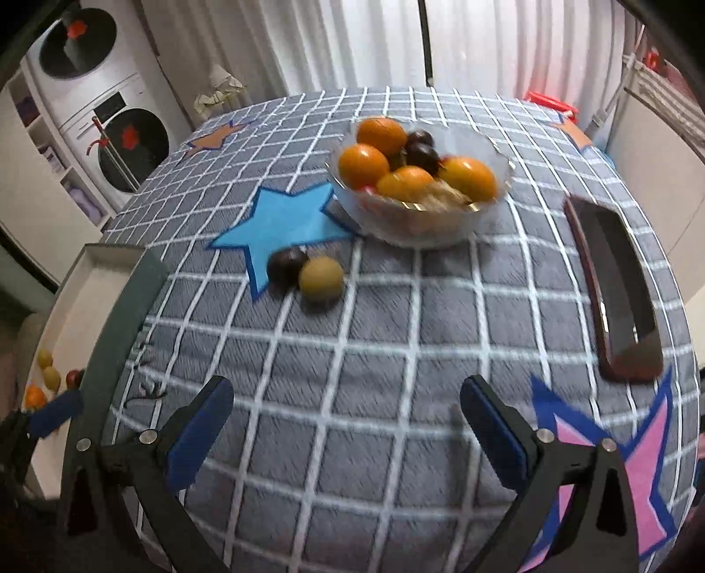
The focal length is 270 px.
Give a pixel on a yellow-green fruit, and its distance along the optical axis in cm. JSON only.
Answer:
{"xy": [320, 279], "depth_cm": 15.0}

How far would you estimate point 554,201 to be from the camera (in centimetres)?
17.9

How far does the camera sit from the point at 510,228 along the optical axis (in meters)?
0.17

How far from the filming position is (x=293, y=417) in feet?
0.43

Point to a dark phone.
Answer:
(617, 291)

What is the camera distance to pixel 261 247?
19.9cm

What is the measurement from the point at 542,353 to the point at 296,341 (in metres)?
0.14

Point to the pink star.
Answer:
(639, 463)

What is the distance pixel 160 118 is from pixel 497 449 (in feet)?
6.80

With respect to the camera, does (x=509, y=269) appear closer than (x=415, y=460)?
No

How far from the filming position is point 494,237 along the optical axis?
6.59 inches

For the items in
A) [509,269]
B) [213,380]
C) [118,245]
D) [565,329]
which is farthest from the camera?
[118,245]

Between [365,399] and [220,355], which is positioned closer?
[365,399]

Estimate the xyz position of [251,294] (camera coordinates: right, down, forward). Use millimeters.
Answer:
(-64, -5, 177)

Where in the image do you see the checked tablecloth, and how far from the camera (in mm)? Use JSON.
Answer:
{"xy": [353, 397], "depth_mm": 132}

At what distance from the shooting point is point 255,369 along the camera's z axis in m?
0.15

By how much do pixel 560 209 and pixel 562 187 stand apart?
4.3cm

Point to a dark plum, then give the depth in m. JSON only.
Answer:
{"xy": [284, 267], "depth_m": 0.161}

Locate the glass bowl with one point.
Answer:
[423,221]

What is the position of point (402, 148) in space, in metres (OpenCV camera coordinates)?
(0.041, -0.111, 0.172)

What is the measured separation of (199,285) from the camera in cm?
19.1

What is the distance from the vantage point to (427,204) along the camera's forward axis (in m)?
0.13

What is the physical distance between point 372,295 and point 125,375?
0.20 meters
